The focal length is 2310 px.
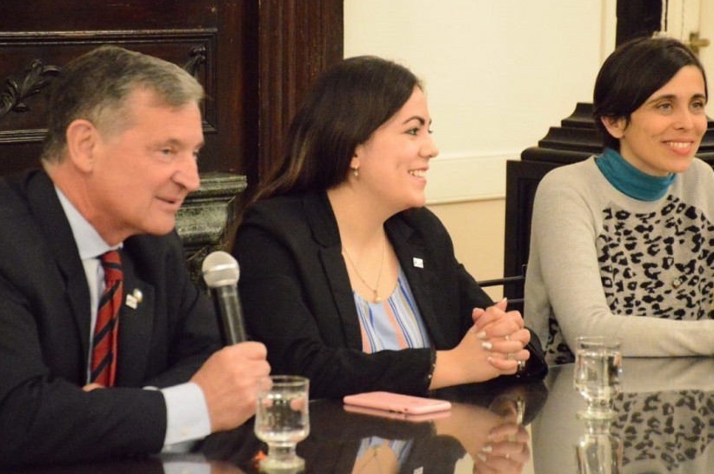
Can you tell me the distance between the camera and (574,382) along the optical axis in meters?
4.05

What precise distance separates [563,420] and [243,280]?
946 millimetres

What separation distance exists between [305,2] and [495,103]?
1.73 m

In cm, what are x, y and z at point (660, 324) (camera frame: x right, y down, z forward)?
(63, 18, 475)

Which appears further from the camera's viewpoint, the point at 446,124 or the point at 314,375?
the point at 446,124

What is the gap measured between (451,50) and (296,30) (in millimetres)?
1387

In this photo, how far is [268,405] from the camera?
3161 millimetres

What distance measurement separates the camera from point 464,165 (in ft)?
28.0

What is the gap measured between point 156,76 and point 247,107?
346 centimetres

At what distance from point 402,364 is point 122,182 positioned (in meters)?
0.79

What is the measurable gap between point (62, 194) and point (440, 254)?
4.85ft

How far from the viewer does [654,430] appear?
12.1 ft

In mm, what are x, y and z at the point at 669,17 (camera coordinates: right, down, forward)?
(1417, -994, 10470)

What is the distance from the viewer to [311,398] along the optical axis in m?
4.10

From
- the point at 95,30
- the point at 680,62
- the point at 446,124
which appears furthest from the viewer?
the point at 446,124

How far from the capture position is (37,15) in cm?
624

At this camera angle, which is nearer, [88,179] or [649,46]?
[88,179]

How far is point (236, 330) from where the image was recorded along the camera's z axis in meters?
3.36

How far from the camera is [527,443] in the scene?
352 centimetres

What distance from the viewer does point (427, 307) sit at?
4.75m

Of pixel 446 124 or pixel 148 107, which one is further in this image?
pixel 446 124

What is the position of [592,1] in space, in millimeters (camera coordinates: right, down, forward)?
(924, -924, 9049)

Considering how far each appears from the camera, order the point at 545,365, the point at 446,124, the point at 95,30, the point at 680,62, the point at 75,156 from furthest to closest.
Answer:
the point at 446,124 → the point at 95,30 → the point at 680,62 → the point at 545,365 → the point at 75,156
